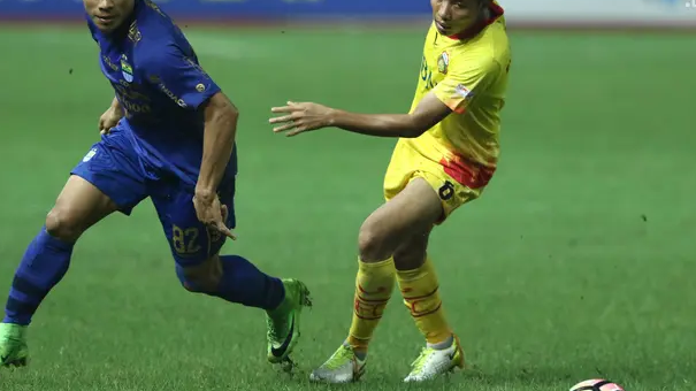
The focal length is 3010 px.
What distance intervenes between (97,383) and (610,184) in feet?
51.4

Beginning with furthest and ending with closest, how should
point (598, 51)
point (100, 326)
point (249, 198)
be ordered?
point (598, 51) → point (249, 198) → point (100, 326)

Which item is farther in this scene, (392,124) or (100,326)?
(100,326)

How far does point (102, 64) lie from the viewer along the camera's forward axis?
13614 millimetres

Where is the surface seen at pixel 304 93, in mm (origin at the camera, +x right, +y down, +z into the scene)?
(-620, -1445, 42767)

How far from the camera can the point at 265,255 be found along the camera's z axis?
21.5m

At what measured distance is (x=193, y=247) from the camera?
13.8 meters

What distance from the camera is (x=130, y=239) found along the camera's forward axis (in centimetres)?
2308

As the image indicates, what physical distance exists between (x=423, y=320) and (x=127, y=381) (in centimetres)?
174

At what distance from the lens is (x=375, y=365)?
15.1 metres

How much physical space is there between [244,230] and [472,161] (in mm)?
9728

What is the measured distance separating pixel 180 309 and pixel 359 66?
1288 inches

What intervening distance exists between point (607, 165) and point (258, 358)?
16.4 m

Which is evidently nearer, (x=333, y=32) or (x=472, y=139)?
(x=472, y=139)

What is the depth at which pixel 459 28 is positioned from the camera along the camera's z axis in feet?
45.0

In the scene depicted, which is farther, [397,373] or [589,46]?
[589,46]

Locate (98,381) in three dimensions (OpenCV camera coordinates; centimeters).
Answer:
(-113, 84, 1360)

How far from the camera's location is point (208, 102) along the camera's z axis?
12951 millimetres

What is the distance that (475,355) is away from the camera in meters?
15.6

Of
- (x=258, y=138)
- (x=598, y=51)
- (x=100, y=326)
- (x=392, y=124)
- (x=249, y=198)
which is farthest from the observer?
(x=598, y=51)

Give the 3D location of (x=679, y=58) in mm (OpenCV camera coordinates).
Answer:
(5992, -2487, 54608)

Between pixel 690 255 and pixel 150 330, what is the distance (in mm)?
6313

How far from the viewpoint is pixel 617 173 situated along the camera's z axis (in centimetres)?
3015
